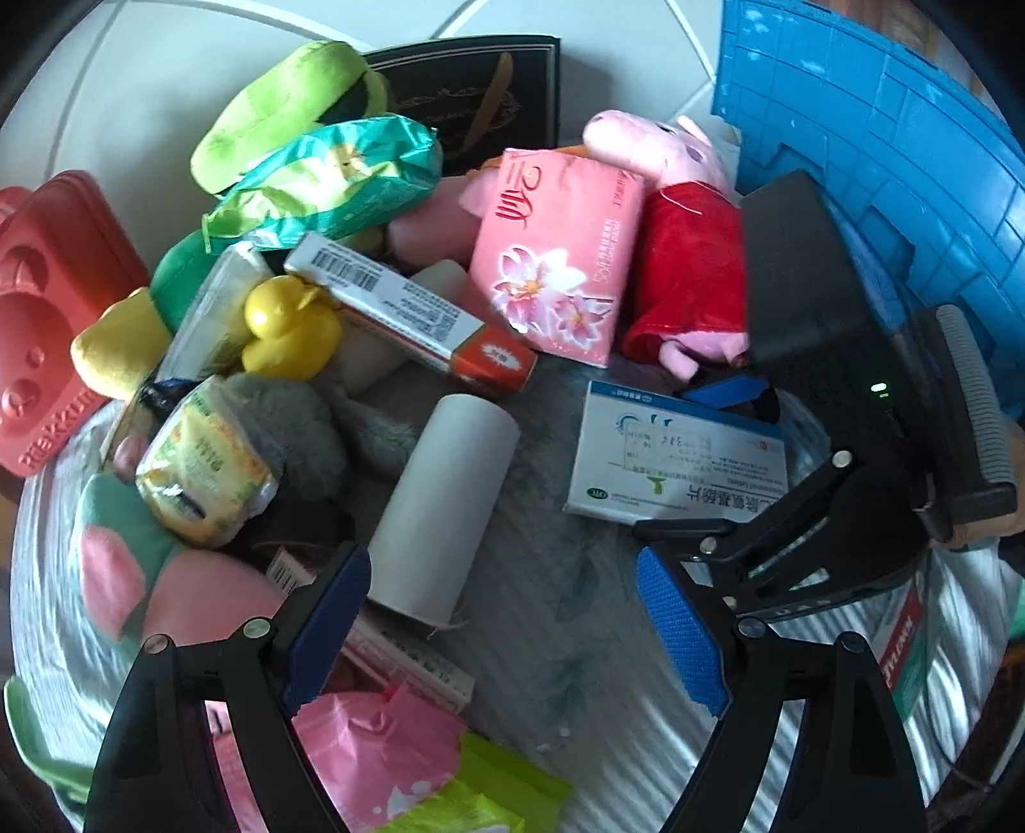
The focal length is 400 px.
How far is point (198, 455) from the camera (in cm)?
12.2
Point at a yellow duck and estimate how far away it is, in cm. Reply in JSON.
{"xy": [293, 322], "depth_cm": 15.8}
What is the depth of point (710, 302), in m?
0.168
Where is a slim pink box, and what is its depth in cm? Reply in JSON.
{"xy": [553, 250], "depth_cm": 18.5}
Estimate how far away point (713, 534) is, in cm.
14.3
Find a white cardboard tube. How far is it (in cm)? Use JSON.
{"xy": [428, 533], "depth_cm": 15.4}
